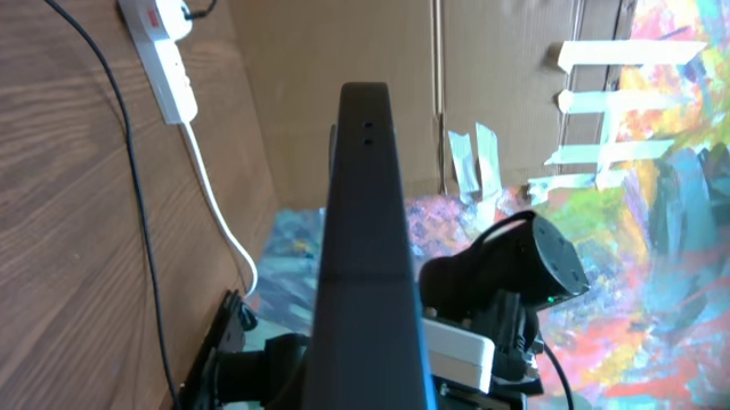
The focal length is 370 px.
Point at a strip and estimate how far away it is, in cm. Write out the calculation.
Pixel: (630, 51)
Edge pixels: (559, 57), (696, 54)
Span in the image = √((696 - 559)² + (57 - 54)²) = 137 px
True span ≈ 32.2 cm
Depth = focal length · true span / span in the image = 370 · 32.2 / 137 = 87.0 cm
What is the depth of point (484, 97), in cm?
87.7
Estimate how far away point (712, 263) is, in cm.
114.2
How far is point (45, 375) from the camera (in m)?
0.281
